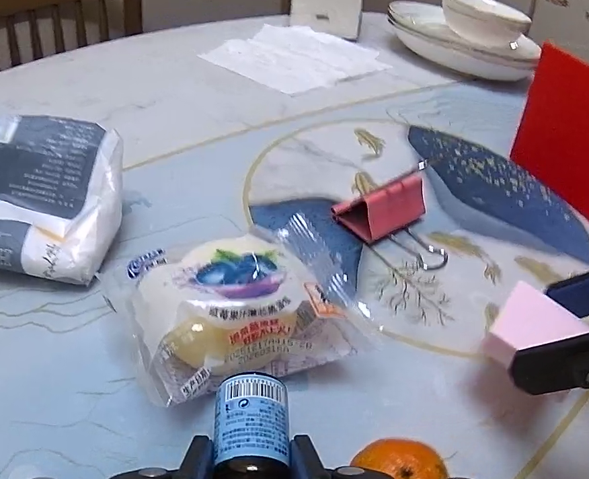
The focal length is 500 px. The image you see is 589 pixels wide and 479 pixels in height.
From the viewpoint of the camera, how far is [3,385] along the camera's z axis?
0.187 m

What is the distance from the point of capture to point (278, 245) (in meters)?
0.215

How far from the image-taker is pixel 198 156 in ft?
1.133

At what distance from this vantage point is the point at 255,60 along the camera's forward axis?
50.5 centimetres

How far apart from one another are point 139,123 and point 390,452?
319 millimetres

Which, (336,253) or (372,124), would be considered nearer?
(336,253)

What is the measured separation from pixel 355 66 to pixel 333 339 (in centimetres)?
40.2

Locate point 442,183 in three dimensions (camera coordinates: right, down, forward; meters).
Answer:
(0.105, -0.042, 0.350)

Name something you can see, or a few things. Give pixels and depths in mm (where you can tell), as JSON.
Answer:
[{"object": "blueberry snack bag", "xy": [236, 311], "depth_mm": 179}, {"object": "orange", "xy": [401, 465]}, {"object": "blue label", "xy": [251, 422], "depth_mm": 139}, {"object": "pink binder clip", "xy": [384, 210], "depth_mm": 280}]

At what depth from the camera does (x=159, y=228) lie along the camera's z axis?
0.916 feet

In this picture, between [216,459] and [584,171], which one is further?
[584,171]

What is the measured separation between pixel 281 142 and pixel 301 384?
212 mm

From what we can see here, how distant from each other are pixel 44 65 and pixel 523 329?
21.09 inches

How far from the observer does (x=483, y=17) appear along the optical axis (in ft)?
1.664

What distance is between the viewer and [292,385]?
0.205m

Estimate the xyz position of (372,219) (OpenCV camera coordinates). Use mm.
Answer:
(43, -11, 275)

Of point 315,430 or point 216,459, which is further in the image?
point 315,430

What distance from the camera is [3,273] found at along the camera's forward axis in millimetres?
240
